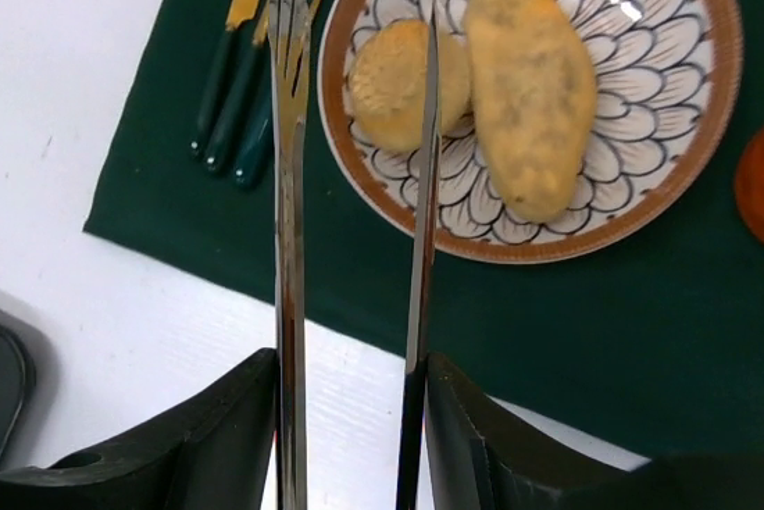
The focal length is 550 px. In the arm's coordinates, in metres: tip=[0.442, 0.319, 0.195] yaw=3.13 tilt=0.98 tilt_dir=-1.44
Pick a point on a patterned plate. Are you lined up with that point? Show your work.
Patterned plate: at (659, 25)
Spot straight below the gripper: (421, 355)
Error right in the picture ≈ 0.127 m
Error up in the picture ≈ 0.169 m
Picture right, in the arm's axes = (cos(yaw), sin(yaw)) = (cos(3.13), sin(3.13)) = (-1.000, 0.012)
Picture up, in the arm's axes = (-sin(yaw), cos(yaw)) = (-0.012, -1.000)
Move = error right · picture right + error up · picture up = 0.127 · (-1.000, 0.012) + 0.169 · (-0.012, -1.000) = (-0.129, -0.167) m
Target = tip + move = (0.442, 0.319) + (-0.129, -0.167) = (0.313, 0.152) m
Length of the move = √((-0.129)² + (-0.167)²) = 0.211 m
Lined up (within 0.02 m)? 0.211 ≥ 0.02, so no
